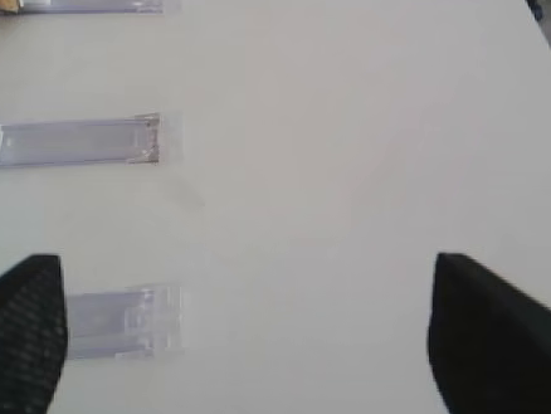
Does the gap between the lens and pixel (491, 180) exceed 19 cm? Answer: yes
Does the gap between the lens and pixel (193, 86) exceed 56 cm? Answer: no
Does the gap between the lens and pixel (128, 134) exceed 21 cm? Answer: yes
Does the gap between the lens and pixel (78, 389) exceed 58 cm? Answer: no
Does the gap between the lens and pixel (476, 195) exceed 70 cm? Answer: no
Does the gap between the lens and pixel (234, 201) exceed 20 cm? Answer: yes
